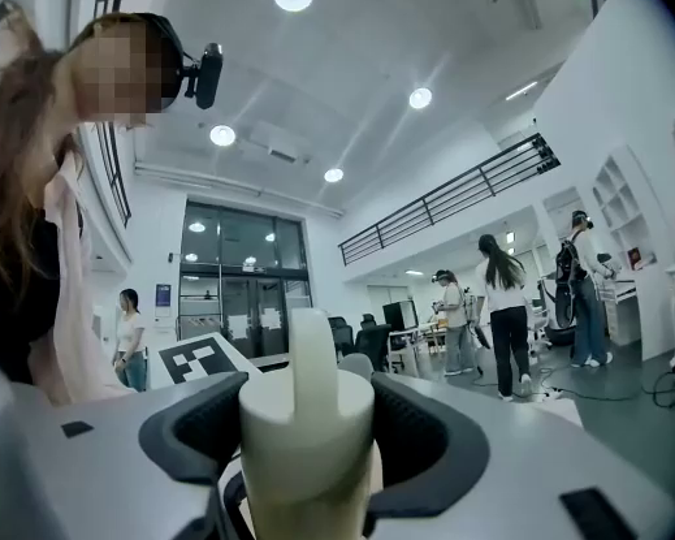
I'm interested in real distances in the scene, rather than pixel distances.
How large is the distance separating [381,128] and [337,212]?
313.0 cm

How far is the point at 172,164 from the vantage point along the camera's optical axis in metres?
3.72

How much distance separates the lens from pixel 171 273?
10.971 ft

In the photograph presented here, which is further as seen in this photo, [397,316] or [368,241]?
[368,241]

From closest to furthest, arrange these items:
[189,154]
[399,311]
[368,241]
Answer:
[399,311], [189,154], [368,241]

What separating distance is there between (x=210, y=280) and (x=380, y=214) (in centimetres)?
497.9

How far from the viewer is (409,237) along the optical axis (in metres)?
4.98

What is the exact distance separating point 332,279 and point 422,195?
351.8 centimetres

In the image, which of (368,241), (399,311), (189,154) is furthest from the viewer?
(368,241)

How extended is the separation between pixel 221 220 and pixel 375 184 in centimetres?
472.7

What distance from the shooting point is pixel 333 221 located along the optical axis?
7.11 metres

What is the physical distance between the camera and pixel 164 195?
11.802ft

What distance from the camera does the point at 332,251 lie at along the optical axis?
21.630 ft

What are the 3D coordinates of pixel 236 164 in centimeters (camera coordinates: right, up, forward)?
(-260.3, 283.2, 441.8)

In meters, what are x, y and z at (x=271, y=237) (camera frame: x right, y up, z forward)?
(-1.954, 0.981, 5.565)

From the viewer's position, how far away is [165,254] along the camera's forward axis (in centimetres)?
336.0

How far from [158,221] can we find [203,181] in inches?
62.05

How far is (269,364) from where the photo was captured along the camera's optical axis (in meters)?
1.84

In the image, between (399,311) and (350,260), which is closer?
(399,311)

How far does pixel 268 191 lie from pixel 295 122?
2026 millimetres

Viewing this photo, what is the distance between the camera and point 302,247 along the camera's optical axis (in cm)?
614.9

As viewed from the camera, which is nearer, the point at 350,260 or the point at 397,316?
the point at 397,316

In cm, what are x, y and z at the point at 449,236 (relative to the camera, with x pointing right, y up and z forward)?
(253.3, 76.3, 420.7)
